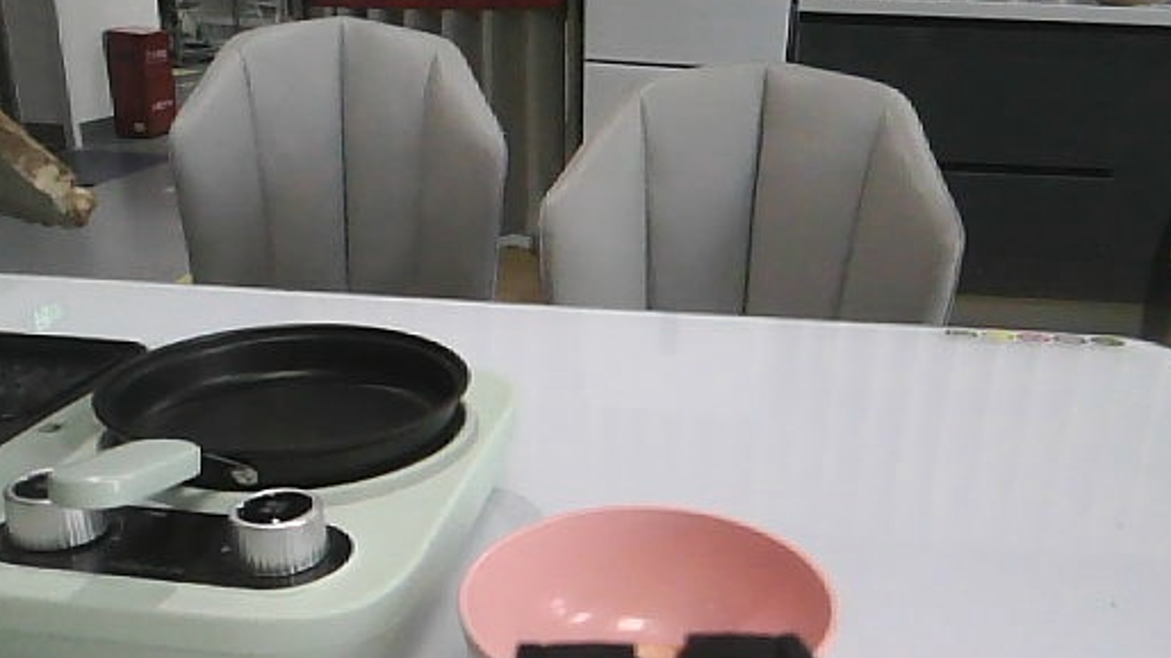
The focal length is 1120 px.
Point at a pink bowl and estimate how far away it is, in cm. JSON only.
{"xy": [648, 579], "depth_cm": 44.0}
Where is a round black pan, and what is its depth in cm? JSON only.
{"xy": [324, 404], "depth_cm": 55.2}
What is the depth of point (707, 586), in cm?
43.8
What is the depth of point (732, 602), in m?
0.43
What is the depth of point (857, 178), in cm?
128.3
